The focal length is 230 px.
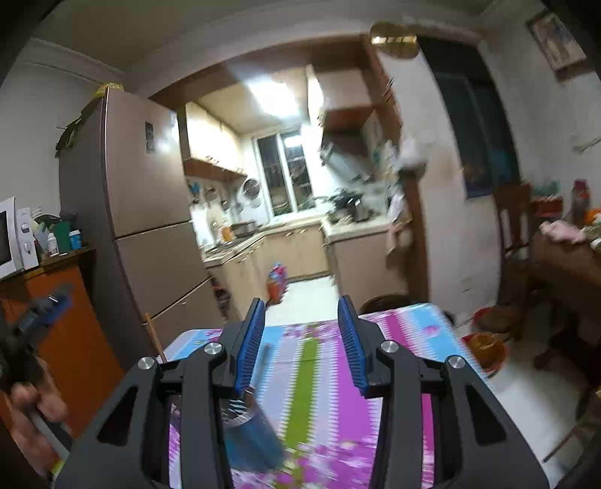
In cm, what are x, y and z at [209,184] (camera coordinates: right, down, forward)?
(-118.7, -82.2, 271.9)

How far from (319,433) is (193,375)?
0.318 metres

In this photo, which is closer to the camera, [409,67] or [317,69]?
[409,67]

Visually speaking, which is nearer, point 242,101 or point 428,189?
point 428,189

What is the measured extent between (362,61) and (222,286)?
1.956 metres

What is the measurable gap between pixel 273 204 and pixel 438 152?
8.831 feet

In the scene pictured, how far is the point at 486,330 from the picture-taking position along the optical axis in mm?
1063

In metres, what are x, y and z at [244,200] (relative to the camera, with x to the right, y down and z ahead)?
(-0.877, -0.731, 3.377)

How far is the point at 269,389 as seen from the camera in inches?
15.08

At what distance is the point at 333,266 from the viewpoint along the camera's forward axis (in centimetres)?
178.3

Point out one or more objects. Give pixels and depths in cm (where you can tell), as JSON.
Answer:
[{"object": "brown fridge", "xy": [147, 211], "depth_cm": 83.6}, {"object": "blurred blue utensil holder", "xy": [252, 433], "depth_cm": 19.2}, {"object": "orange cabinet", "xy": [68, 339]}, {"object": "grey handle", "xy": [265, 357], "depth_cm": 49.0}]

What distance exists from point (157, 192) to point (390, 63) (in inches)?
60.99

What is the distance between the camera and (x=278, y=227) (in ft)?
10.174

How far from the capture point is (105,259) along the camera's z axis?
2.303ft

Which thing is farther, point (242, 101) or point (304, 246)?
point (304, 246)

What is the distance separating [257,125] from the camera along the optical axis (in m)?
2.959

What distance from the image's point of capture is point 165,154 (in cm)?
97.8

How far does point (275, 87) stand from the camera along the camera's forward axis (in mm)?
1998
